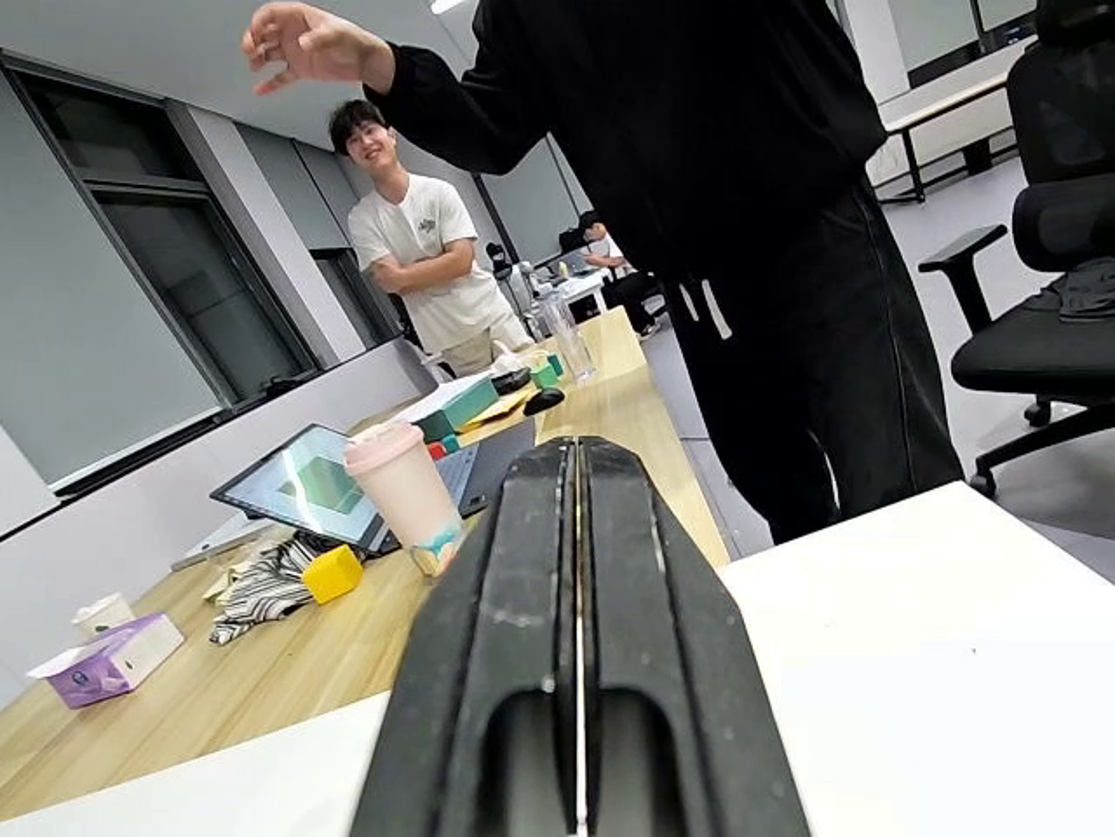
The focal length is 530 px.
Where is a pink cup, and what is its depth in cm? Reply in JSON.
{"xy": [405, 490], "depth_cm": 56.5}
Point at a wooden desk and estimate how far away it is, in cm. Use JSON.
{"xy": [209, 691], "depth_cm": 61.3}
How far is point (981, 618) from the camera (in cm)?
28.0
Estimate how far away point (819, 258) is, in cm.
65.4
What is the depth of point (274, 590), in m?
0.733
